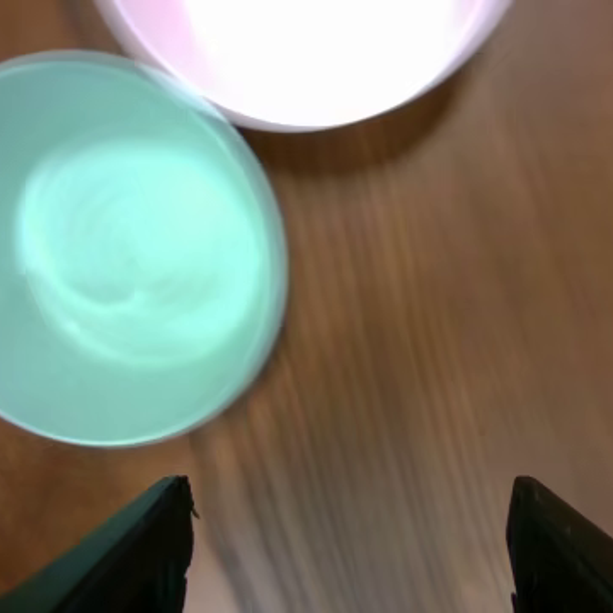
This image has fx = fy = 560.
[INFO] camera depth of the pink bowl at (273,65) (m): 0.204
